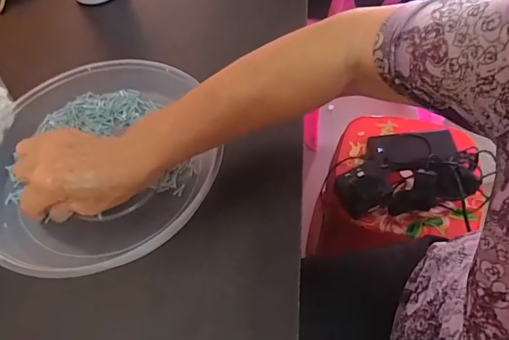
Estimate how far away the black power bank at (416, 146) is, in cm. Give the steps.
Opposite edges: (364, 156), (456, 147)
Physical span ≈ 16.6 cm
Span in the image = sqrt((456 - 364)^2 + (156 - 147)^2) = 92 px
Focal length ≈ 400 px
Distance from the camera = focal length * physical span / span in the image = 400 * 16.6 / 92 = 72.2 cm
